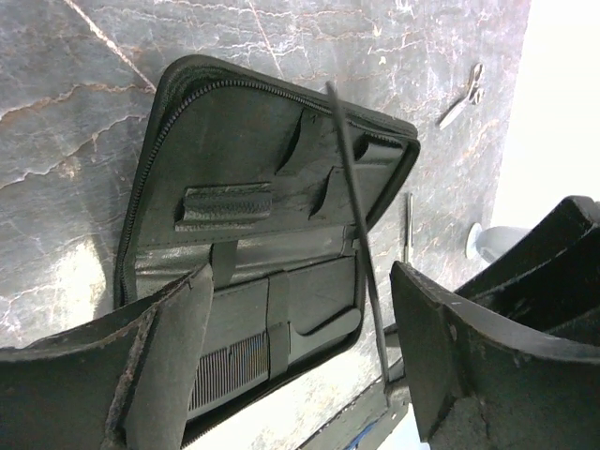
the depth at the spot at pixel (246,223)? Around 21.2 centimeters.
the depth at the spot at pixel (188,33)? Around 18.1 centimeters.
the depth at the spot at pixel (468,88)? Around 49.1 centimeters.
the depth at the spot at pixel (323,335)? Around 30.5 centimeters.
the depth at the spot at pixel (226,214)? Around 19.2 centimeters.
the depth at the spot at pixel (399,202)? Around 39.9 centimeters.
